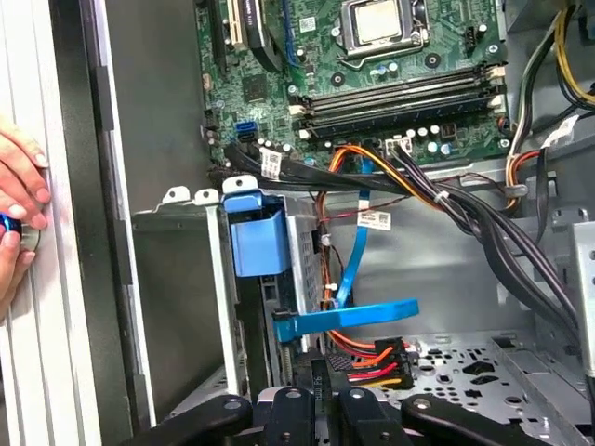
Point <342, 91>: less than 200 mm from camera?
No
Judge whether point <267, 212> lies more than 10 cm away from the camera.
Yes
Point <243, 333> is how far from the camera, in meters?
0.185 m from the camera.
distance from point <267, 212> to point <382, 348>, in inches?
Somewhere around 3.5 in.
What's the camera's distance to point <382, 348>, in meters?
About 0.185 m.
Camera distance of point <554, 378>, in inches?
9.1 in from the camera.
